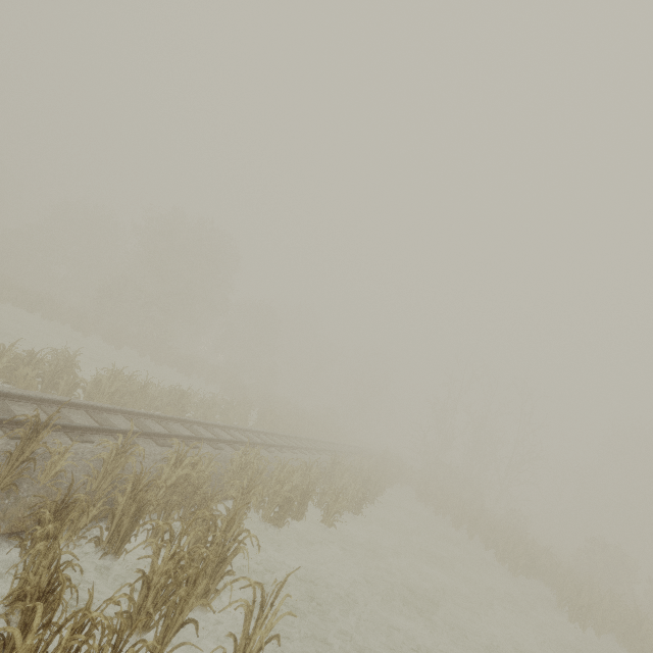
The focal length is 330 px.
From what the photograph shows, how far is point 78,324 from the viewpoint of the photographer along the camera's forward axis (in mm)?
25328

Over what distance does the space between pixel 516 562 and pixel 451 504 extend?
5611 mm

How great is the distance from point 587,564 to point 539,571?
10794 mm

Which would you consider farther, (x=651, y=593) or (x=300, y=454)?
(x=651, y=593)

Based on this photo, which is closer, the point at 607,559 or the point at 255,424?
the point at 255,424

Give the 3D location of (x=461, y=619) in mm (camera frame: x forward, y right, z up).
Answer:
(10406, 4309, -9349)

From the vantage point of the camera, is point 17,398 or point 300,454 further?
point 300,454

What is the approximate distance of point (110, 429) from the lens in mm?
8562

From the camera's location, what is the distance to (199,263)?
102 feet

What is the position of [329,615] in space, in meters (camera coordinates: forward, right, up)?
(7.59, 0.06, -6.72)

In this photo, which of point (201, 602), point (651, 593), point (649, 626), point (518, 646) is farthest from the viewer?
point (651, 593)

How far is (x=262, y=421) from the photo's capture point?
71.3ft

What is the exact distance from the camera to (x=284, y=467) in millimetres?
11914

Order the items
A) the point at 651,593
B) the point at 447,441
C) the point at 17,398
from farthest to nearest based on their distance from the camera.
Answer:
1. the point at 447,441
2. the point at 651,593
3. the point at 17,398

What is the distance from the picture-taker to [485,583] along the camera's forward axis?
14.6 metres

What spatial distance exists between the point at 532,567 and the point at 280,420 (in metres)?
17.2
